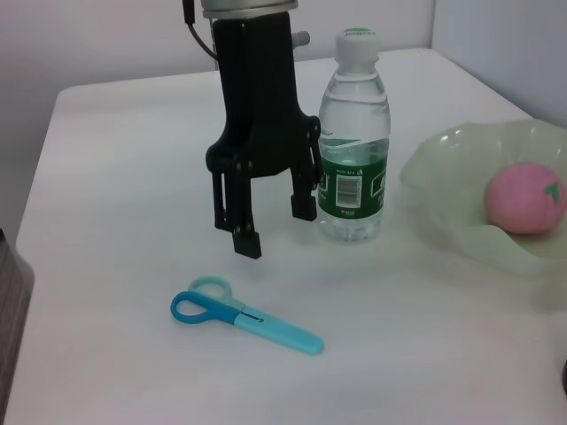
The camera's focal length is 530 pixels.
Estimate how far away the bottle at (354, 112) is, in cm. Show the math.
Actual size ≈ 17.8 cm
Edge pixels: (353, 240), (355, 28)
Apparent size = √((355 - 353)² + (240 - 28)²) = 212 px
Depth = focal length · actual size / apparent size = 530 · 17.8 / 212 = 44.5 cm
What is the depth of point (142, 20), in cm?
80.8
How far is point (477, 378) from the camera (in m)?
0.362
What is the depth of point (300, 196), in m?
0.437
